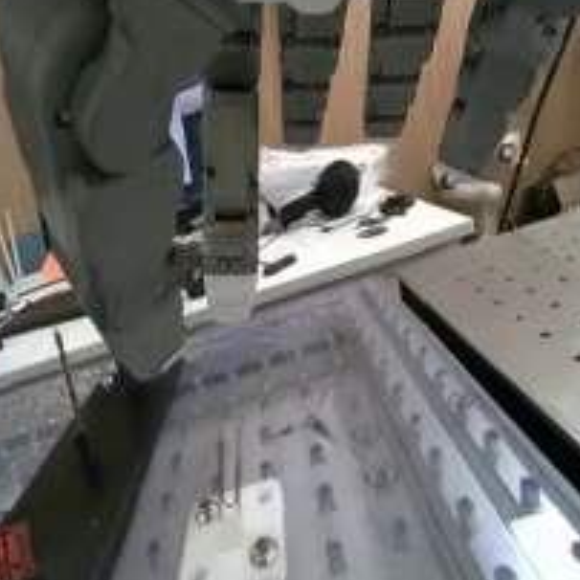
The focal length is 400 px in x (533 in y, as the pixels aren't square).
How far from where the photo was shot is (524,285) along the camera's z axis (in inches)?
11.02

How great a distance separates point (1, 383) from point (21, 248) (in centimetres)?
209.2

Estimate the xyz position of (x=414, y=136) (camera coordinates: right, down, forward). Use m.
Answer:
(0.782, -0.726, 2.443)

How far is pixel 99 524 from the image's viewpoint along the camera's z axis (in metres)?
0.178

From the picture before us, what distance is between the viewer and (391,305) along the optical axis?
304mm

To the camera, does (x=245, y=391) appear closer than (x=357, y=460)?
No

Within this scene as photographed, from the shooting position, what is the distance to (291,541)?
15.4 centimetres

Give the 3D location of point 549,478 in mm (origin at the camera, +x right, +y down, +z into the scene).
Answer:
(97, 53, 146)

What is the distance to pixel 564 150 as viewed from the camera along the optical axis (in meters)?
2.718

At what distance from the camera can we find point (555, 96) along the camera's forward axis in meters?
2.629

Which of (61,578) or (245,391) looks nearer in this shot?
(61,578)

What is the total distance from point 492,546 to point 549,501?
0.088ft

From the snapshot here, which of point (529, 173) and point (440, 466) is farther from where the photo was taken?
point (529, 173)

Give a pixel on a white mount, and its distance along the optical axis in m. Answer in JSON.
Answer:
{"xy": [205, 555], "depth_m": 0.150}

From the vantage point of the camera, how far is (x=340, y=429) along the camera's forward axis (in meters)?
0.201

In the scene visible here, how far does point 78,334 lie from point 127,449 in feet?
1.848

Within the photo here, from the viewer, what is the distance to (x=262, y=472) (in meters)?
0.190

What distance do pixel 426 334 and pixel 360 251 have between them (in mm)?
437
